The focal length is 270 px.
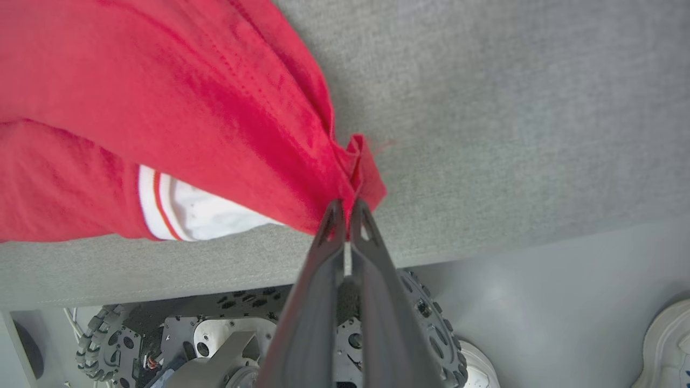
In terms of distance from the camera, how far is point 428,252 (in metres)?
0.139

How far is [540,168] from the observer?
0.117 meters

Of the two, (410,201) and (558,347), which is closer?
(410,201)

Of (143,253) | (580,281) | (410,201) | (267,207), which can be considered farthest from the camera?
(580,281)

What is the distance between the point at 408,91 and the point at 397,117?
12 millimetres

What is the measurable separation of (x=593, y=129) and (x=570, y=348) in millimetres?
543

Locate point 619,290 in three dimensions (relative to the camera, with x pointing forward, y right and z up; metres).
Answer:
(0.420, 0.466, -0.167)

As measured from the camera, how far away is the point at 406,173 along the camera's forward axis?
12.7cm

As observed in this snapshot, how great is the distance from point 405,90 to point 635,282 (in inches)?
22.97

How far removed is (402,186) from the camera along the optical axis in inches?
5.09

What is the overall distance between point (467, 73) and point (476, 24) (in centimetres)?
1.9

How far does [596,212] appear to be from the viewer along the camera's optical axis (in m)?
0.119

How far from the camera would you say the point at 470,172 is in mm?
122

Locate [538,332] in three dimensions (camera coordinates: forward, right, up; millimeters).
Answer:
(454, 348, -251)

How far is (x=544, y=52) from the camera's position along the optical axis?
104 mm

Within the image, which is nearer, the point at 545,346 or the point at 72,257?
the point at 72,257

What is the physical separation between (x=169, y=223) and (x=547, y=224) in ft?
0.579

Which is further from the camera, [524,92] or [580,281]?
[580,281]

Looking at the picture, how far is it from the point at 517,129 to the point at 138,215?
0.173 m

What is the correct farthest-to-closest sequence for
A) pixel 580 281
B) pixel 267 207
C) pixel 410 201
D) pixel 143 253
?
pixel 580 281 → pixel 143 253 → pixel 410 201 → pixel 267 207

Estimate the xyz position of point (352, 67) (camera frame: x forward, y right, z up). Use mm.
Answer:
(116, 4, 55)

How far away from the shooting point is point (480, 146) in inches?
4.66

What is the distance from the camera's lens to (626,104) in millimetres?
104
